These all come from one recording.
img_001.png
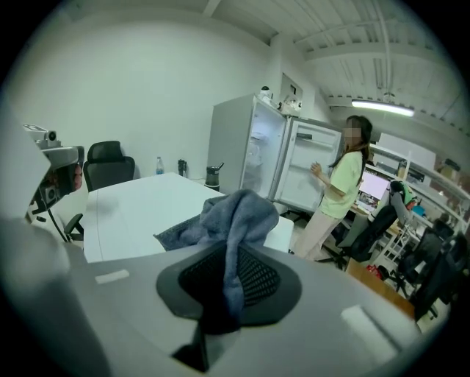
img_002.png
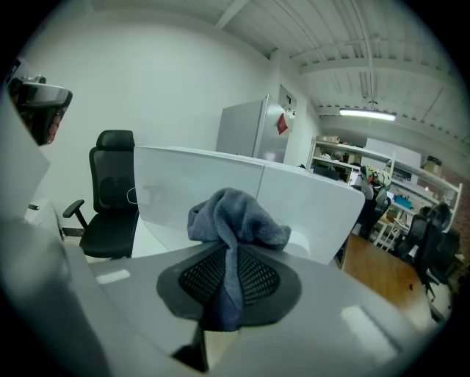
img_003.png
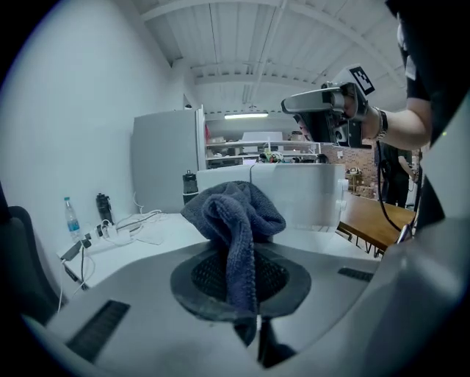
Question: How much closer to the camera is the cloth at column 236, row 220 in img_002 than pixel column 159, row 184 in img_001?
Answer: 19.3 cm

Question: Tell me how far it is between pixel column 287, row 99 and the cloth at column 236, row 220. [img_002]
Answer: Roughly 195.2 cm

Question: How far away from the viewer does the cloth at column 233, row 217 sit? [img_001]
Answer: Roughly 10.5 cm

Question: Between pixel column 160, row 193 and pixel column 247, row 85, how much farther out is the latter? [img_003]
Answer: Roughly 129.4 cm

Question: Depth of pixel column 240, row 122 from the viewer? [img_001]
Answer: Roughly 67.4 cm

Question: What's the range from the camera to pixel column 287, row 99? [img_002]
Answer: Roughly 129.8 cm

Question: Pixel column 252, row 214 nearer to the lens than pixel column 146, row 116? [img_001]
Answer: Yes

